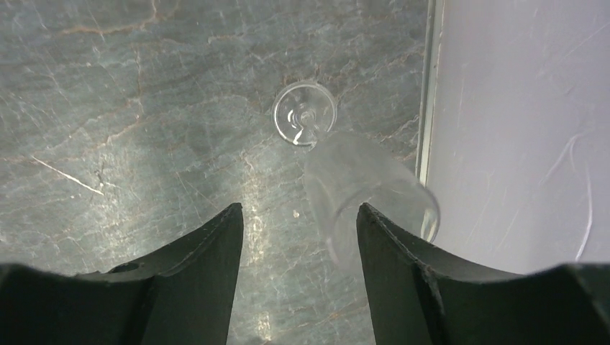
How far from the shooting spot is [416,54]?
34.1 cm

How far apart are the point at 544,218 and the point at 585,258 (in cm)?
4.0

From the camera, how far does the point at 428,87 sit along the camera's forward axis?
356 millimetres

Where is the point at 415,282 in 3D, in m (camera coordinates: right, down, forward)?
(0.026, 0.025, 0.072)

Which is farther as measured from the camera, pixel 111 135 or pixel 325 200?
pixel 325 200

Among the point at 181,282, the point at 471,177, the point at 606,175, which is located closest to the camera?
the point at 181,282

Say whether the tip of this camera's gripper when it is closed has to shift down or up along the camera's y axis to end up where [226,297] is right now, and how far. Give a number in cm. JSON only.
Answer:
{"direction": "down", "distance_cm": 2.9}

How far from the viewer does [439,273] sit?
0.217ft

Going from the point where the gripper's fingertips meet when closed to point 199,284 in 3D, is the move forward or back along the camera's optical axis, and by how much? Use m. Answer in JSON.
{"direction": "back", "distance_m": 0.065}

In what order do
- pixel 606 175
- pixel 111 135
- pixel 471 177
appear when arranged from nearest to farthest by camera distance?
1. pixel 606 175
2. pixel 111 135
3. pixel 471 177

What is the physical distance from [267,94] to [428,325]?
0.933 ft

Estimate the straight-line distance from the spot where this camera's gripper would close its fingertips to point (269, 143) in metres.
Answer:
0.192

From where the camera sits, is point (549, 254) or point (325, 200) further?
point (325, 200)

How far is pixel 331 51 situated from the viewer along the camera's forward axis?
320 mm

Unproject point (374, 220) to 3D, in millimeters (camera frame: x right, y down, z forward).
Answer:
(27, 18, 116)

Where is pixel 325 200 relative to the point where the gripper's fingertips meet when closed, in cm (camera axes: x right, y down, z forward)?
(2.7, 1.5, 21.4)

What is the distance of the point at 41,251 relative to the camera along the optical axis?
1.022 feet

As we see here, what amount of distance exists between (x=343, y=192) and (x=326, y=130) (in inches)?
3.04

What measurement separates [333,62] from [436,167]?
18.2 centimetres

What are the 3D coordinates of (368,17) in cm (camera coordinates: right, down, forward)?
(6.7, -16.1, 31.9)

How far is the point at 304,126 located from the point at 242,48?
0.326 feet

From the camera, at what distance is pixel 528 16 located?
0.268 metres

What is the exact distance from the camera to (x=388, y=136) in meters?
0.359

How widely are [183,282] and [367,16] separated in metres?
0.323

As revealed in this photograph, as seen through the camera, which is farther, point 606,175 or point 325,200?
point 325,200

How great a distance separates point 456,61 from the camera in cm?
35.1

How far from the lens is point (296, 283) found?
38.5cm
